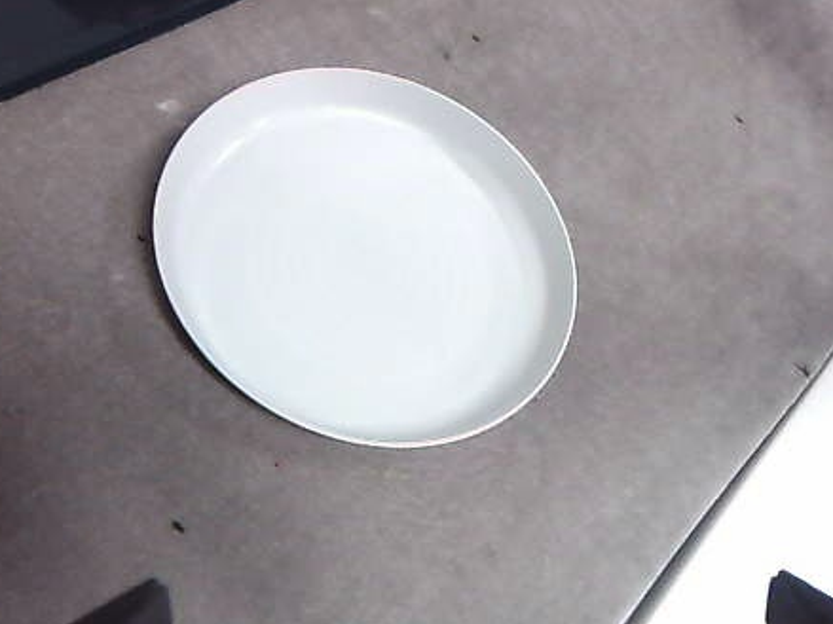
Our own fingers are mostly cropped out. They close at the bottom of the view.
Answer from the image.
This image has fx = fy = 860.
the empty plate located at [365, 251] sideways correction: left: 0.05 m
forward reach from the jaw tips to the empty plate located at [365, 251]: 0.28 m
